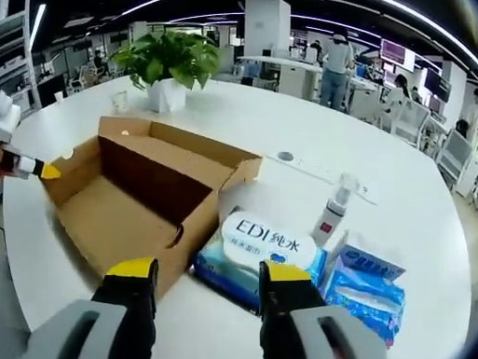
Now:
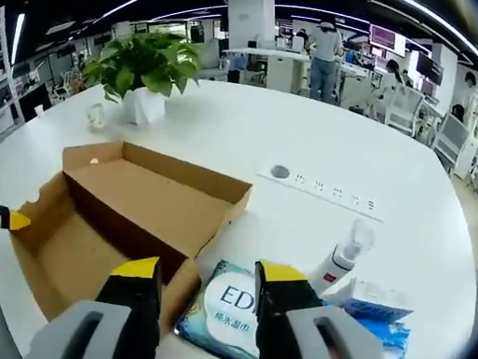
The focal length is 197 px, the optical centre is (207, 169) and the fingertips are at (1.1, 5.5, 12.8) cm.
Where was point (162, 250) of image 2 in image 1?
[190, 186]
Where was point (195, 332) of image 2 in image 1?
[212, 257]
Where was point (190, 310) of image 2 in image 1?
[209, 240]
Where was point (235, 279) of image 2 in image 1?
[248, 216]
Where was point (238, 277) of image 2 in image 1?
[250, 215]
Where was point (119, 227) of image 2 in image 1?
[148, 181]
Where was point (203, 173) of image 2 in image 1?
[219, 146]
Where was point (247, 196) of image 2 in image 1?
[258, 166]
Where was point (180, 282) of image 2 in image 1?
[202, 214]
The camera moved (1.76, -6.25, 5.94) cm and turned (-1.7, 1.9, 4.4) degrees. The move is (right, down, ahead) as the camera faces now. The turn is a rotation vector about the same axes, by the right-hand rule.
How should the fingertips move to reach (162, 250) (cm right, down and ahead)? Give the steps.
In image 1: (190, 186)
Lens distortion: too large to triangulate
Depth by eye ≈ 19.4 cm
Right of the camera ≈ -4.8 cm
Down from the camera ≈ 8.7 cm
Offset = (right, down, depth) − fingertips = (-4.8, 8.7, 19.4) − (1.1, 5.5, 12.8) = (-5.9, 3.2, 6.6) cm
Between the fingers? no
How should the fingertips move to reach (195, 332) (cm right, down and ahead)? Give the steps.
In image 1: (212, 257)
Lens distortion: too large to triangulate
Depth by eye ≈ 13.3 cm
Right of the camera ≈ -1.1 cm
Down from the camera ≈ 14.8 cm
Offset = (right, down, depth) − fingertips = (-1.1, 14.8, 13.3) − (1.1, 5.5, 12.8) = (-2.2, 9.3, 0.5) cm
Between the fingers? no
